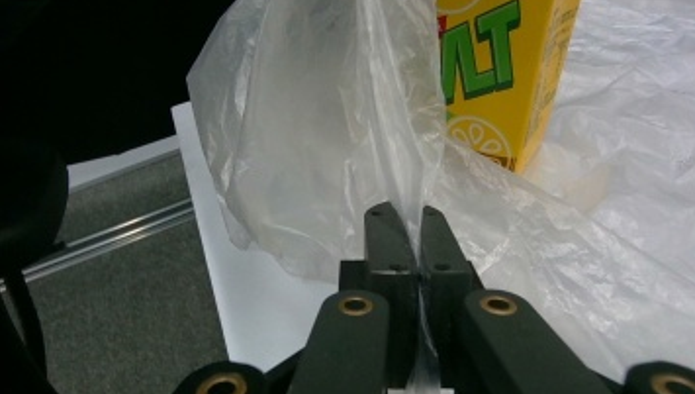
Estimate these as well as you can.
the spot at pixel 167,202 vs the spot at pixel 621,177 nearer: the spot at pixel 621,177
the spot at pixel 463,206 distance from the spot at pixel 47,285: 1224 mm
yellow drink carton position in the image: 500,63
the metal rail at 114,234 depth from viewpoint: 1183 mm
